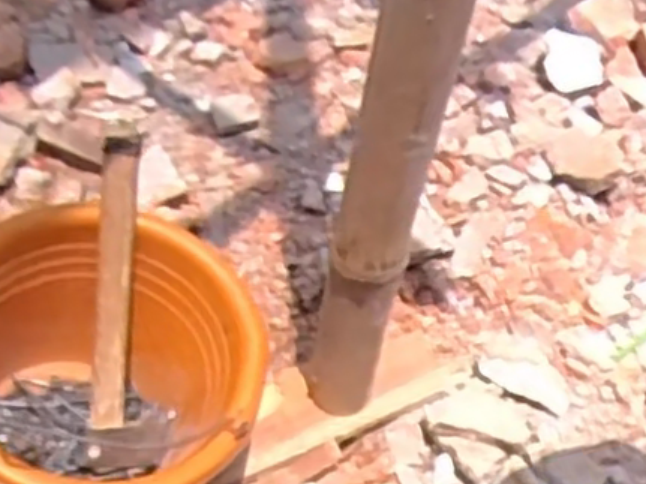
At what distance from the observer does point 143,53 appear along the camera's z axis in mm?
1214

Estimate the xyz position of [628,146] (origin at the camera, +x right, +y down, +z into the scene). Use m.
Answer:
(0.383, -0.120, 1.191)

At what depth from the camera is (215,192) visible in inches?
42.26

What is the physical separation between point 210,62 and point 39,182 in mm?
281

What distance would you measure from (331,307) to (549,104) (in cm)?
57.2

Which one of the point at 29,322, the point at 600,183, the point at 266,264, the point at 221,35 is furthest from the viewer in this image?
the point at 221,35

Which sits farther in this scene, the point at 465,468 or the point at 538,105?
the point at 538,105

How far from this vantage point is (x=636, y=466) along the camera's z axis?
86.9cm

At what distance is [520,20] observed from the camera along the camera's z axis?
1.365 meters

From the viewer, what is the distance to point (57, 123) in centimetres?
109.8

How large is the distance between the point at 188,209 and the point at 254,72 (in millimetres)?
234

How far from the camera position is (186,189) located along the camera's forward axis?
1055 millimetres

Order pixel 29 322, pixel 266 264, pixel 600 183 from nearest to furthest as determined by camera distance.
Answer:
pixel 29 322 → pixel 266 264 → pixel 600 183

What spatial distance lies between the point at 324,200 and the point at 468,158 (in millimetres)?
191

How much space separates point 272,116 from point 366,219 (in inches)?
18.93

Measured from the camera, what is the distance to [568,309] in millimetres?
1002

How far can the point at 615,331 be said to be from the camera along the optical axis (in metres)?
0.980

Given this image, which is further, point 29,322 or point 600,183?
point 600,183

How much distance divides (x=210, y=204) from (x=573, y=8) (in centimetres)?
63.2

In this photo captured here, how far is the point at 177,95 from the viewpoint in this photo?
1.164 m

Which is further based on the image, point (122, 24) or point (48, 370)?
point (122, 24)

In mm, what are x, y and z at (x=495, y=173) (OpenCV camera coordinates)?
(205, -82, 1127)

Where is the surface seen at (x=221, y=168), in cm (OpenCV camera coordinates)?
(-11.8, -8.5, 108.8)
